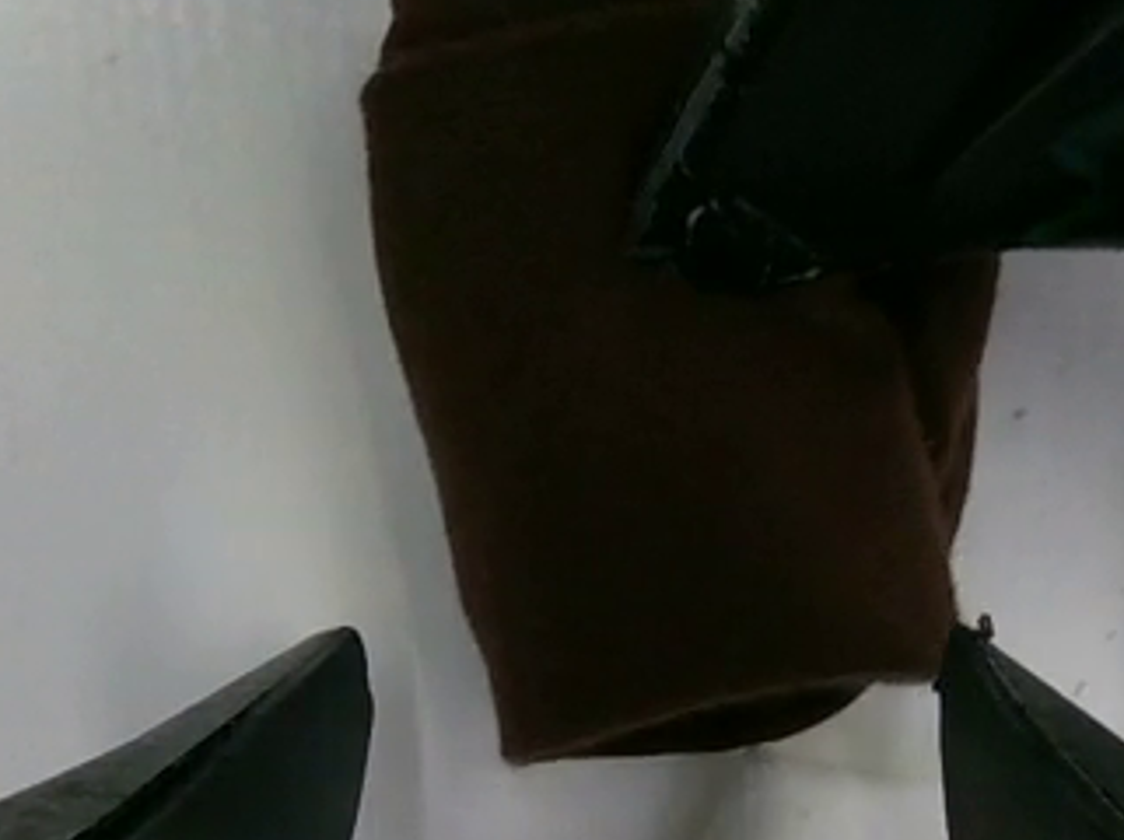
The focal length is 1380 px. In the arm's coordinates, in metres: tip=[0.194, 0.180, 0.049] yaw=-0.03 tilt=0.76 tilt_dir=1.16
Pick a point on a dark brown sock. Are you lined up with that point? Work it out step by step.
Dark brown sock: pixel (705, 488)
Going straight down, the gripper lands at: (634, 654)
Error right in the picture ≈ 0.008 m
Error up in the picture ≈ 0.018 m
Picture right, in the arm's axes = (cos(yaw), sin(yaw)) = (cos(-0.03), sin(-0.03)) = (1.000, -0.030)
Picture up, in the arm's axes = (-sin(yaw), cos(yaw)) = (0.030, 1.000)
Move = error right · picture right + error up · picture up = 0.008 · (1.000, -0.030) + 0.018 · (0.030, 1.000) = (0.009, 0.018) m
New position = tip + move = (0.194, 0.180) + (0.009, 0.018) = (0.203, 0.198) m
Length of the move = √(0.009² + 0.018²) = 0.02012 m
Lined up (within 0.02 m)? 0.02012 ≥ 0.02, so no
